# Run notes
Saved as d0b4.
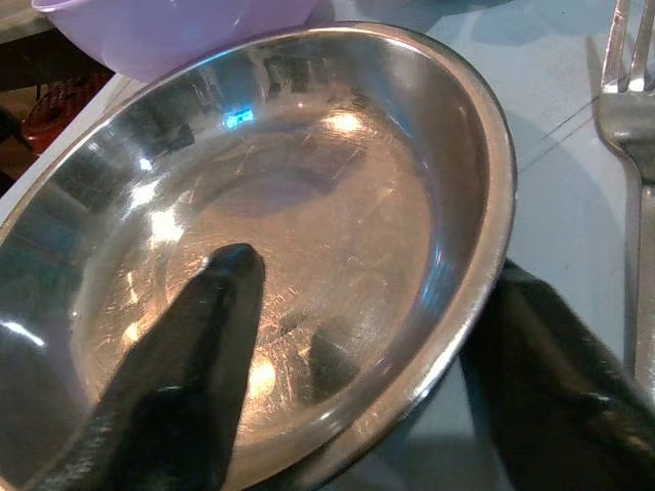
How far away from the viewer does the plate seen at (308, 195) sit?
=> The depth is 149 mm.
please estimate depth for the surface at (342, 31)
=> The depth is 143 mm.
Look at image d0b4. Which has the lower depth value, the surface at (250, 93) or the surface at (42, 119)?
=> Should be the surface at (250, 93).
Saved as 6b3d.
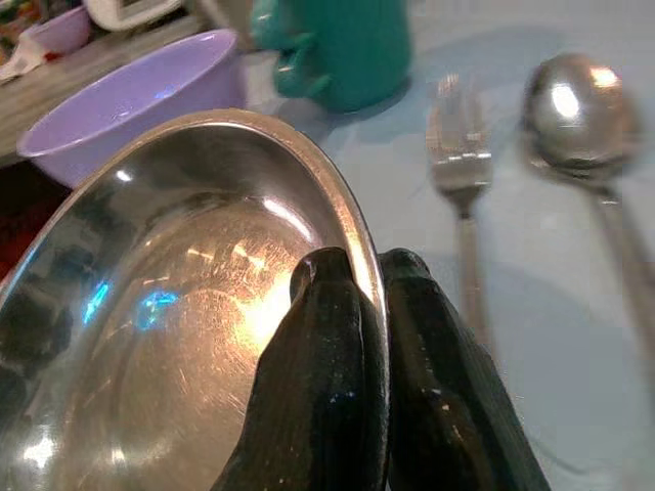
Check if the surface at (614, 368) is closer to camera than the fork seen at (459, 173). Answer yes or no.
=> yes
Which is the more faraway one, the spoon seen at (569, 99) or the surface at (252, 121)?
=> Probably the spoon seen at (569, 99).
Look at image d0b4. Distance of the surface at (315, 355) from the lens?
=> 111 mm, roughly.
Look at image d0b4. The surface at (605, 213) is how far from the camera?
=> Roughly 101 mm.
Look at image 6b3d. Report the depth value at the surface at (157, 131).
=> Depth: 136 mm.
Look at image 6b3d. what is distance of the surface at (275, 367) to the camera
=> It's roughly 63 mm from the lens.
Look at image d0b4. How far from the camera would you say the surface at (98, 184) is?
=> About 175 mm from the camera.
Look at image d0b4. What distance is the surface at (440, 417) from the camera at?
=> Looks like 85 mm.
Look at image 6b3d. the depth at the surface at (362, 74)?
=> It's roughly 214 mm from the lens.
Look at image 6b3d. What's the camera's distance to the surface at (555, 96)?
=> It's 156 mm away.
